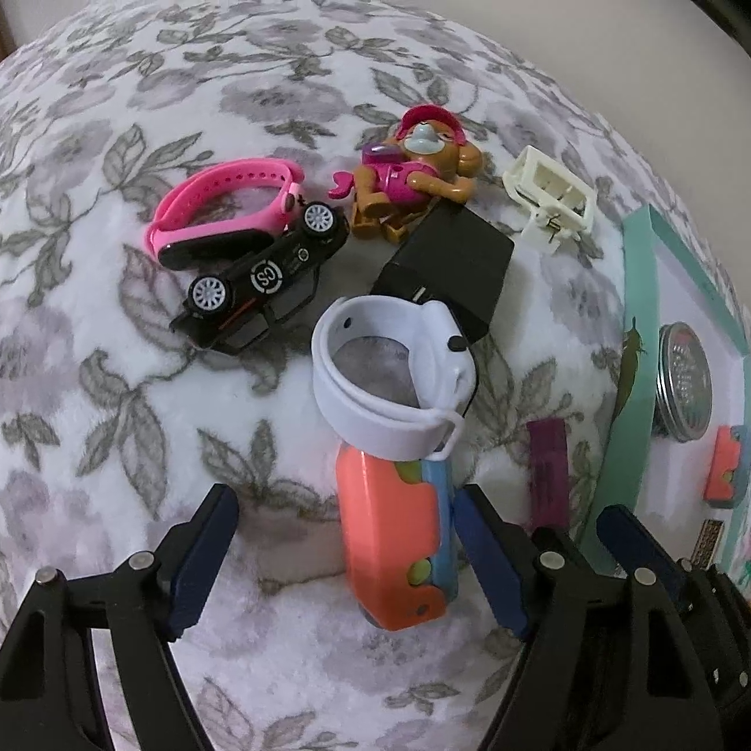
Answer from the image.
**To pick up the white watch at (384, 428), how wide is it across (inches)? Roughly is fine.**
Something like 2 inches.

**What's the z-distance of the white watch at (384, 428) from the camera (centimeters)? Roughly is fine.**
It's 9 centimeters away.

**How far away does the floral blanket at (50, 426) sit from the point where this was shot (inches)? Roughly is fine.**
4 inches.

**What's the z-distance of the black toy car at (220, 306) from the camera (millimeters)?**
It's 99 millimeters away.

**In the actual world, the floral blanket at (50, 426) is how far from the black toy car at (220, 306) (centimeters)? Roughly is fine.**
About 9 centimeters, straight-line.

